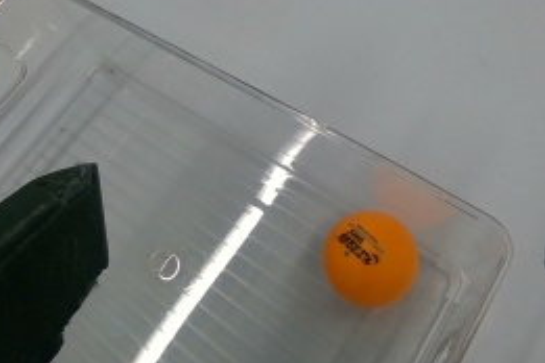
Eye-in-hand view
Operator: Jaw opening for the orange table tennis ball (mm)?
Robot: It measures about 38 mm.
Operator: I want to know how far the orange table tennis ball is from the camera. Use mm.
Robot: 180 mm, roughly.
